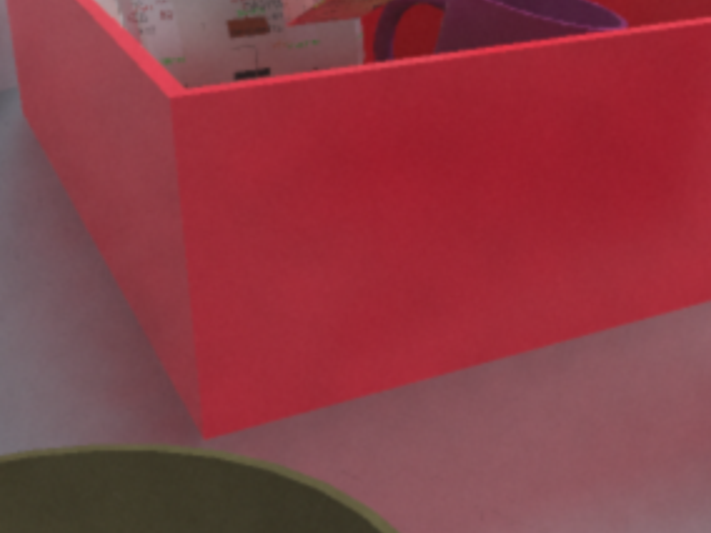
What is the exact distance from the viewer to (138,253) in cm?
47.6

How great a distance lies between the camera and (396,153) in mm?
410

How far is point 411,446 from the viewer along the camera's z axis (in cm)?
41.2

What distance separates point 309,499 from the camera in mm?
296

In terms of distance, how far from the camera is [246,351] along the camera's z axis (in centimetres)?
41.8

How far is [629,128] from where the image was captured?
44.2 cm
